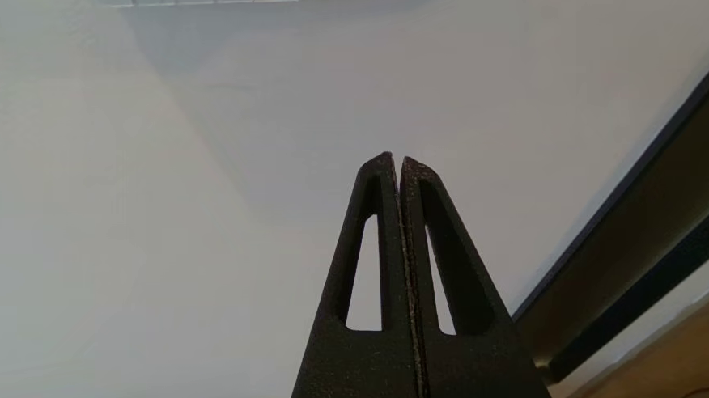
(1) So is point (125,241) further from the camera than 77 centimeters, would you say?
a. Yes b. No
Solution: b
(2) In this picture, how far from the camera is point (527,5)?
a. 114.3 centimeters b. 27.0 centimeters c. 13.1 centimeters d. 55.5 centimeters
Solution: b
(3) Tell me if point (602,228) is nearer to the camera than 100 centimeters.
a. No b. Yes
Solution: b
